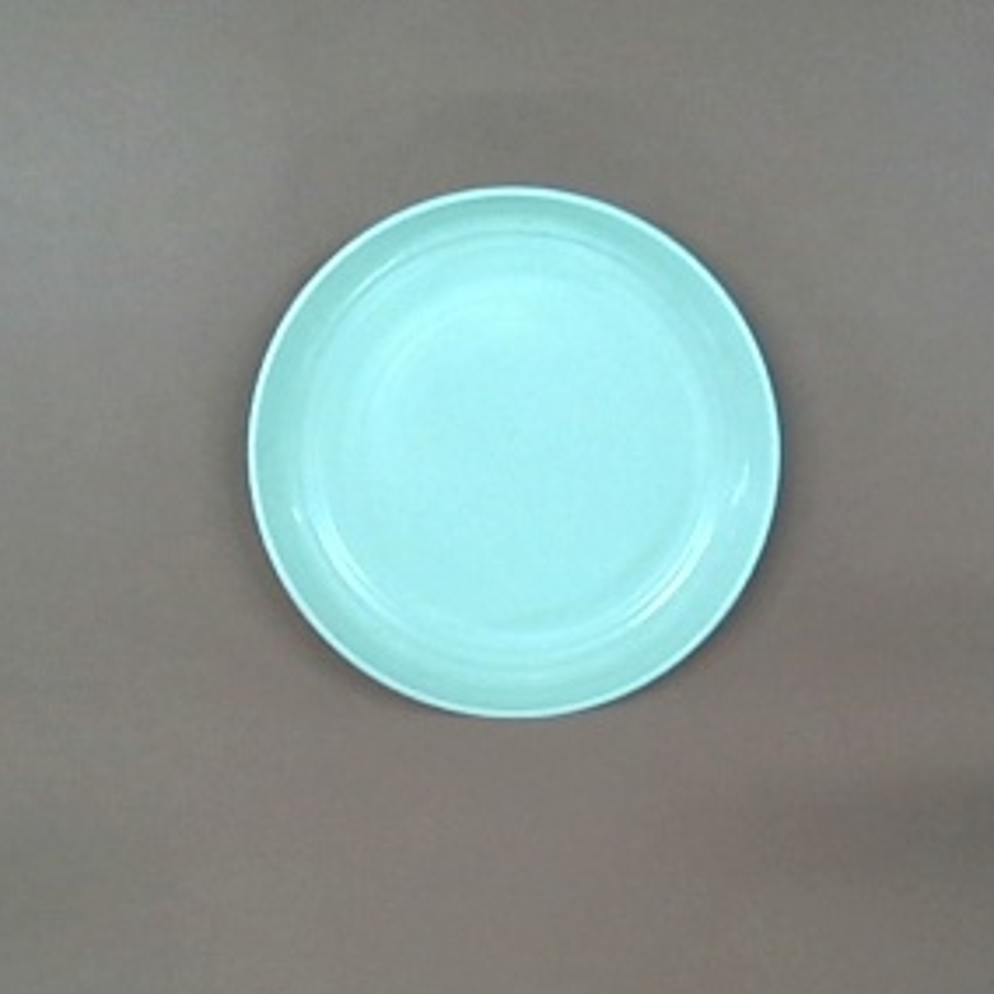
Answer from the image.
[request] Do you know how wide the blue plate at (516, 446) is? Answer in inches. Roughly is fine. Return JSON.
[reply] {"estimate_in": 8}
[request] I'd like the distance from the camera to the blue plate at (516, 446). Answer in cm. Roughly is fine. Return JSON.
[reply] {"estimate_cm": 53}
